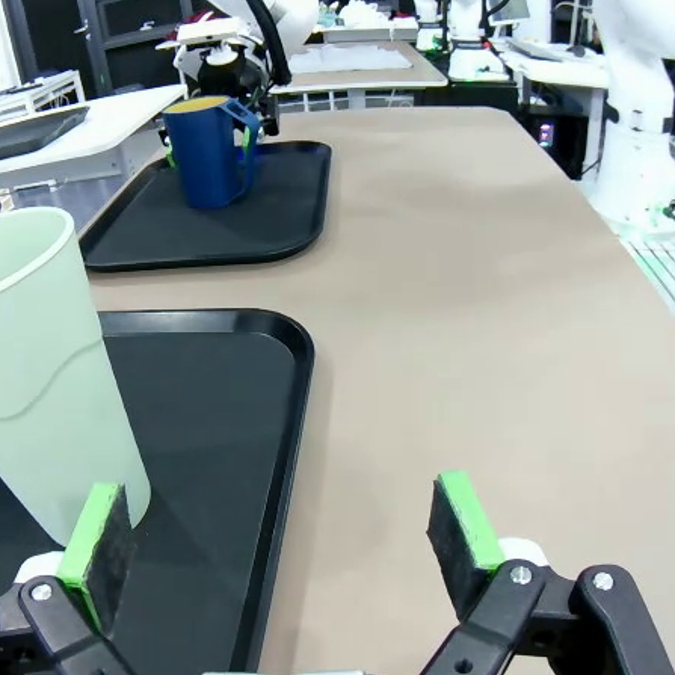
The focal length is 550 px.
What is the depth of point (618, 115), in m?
0.684
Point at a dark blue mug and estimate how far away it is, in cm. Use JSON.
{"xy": [201, 124], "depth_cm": 55.2}
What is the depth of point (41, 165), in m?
1.010
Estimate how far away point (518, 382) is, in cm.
33.1
